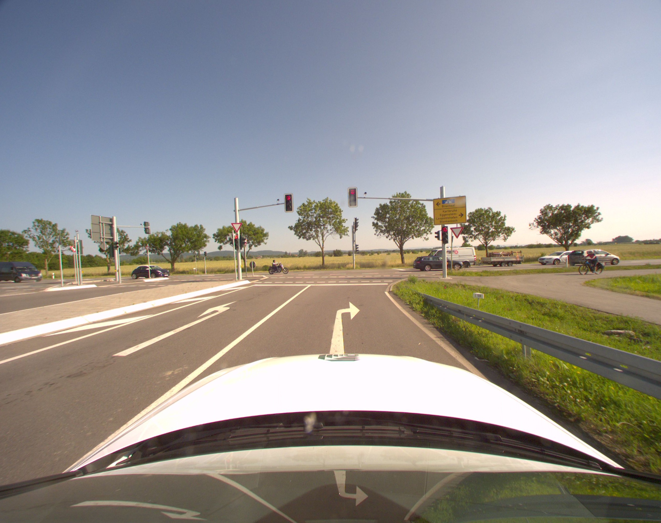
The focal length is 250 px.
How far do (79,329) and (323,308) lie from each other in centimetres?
568

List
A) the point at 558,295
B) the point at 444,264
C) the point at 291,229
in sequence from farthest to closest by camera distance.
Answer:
the point at 291,229, the point at 444,264, the point at 558,295

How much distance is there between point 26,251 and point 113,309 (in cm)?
7888

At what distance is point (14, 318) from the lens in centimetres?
605

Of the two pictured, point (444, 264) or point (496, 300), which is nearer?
point (496, 300)

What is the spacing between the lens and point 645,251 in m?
45.3

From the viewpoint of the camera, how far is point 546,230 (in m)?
45.6

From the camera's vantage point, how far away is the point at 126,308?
7.40 meters

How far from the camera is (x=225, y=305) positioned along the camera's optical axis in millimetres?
8257

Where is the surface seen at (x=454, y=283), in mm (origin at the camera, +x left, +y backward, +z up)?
(-6548, -13613, -1271)

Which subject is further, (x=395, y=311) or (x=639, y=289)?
(x=639, y=289)

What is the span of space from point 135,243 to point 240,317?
52779 mm

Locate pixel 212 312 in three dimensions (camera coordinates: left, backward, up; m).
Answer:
(3.54, -7.15, -1.50)

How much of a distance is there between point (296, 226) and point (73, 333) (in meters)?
38.0

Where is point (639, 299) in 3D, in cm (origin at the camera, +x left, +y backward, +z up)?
(-1139, -925, -144)

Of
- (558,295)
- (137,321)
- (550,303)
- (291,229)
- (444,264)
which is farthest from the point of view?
(291,229)

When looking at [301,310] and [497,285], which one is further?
[497,285]

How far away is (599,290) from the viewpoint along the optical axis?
36.2 feet

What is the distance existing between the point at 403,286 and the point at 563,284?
30.3ft

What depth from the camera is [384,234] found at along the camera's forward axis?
48079 mm

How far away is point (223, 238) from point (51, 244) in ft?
136

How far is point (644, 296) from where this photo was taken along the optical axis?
31.7 feet

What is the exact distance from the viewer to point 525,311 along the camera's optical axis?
8118 mm
